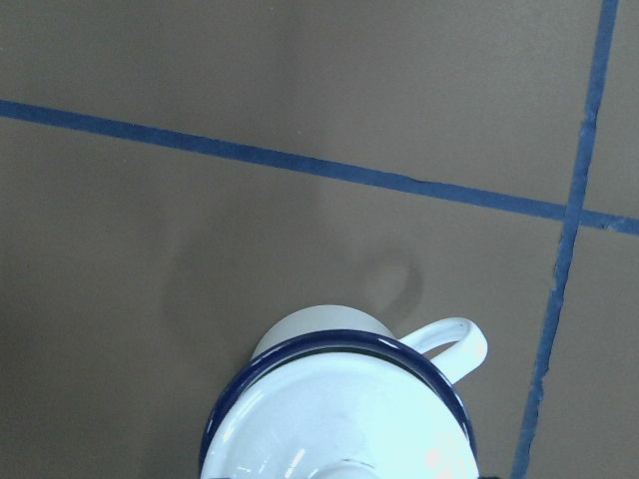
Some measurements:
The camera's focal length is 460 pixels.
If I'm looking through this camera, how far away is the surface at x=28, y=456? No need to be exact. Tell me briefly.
Estimated at 0.28 m.

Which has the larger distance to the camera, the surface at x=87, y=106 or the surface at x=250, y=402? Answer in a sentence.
I'd go with the surface at x=87, y=106.

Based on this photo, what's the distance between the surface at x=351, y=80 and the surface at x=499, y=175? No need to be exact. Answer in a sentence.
I get 0.10 m.

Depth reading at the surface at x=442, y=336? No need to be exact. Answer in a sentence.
I'd estimate 0.25 m.

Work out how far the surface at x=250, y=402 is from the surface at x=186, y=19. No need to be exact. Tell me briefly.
approx 0.22 m

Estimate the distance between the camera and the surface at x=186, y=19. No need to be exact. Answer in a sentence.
The surface at x=186, y=19 sits about 0.27 m away.

